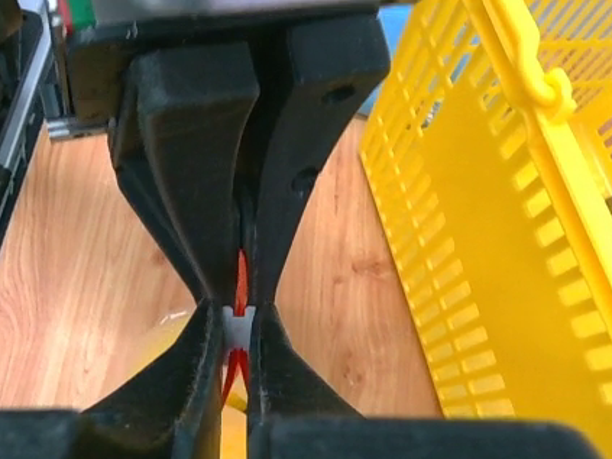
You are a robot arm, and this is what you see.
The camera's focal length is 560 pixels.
[request] What is the depth separation between the spot at pixel x=316, y=67 and the spot at pixel x=48, y=394, the farther of the two? Answer in cm.
[reply] Around 25.6 cm deeper.
[request] What's the distance from my viewpoint to the spot at pixel x=252, y=55? Answer in cm.
[reply] Roughly 11.2 cm.
[request] Give the depth of the spot at pixel x=385, y=73 relative to the camera. Answer in cm.
[reply] It's about 11.4 cm away.
[request] How far is the spot at pixel x=155, y=219 from where the picture was taken? Answer in cm.
[reply] Approximately 18.3 cm.
[request] Tell me the distance from the camera to the spot at pixel x=0, y=186. Answer in cm.
[reply] Close to 41.0 cm.
[request] How far are the spot at pixel x=252, y=55 and the spot at pixel x=48, y=394 from each other? Answer in cm.
[reply] roughly 33.3 cm
[request] What's the range from the camera to the spot at pixel x=411, y=99? Answer in cm.
[reply] 38.8 cm.
[request] Report the point-to-point distance between the spot at pixel x=0, y=186 and the spot at pixel x=411, y=99. Answer in cm.
[reply] About 30.8 cm apart.
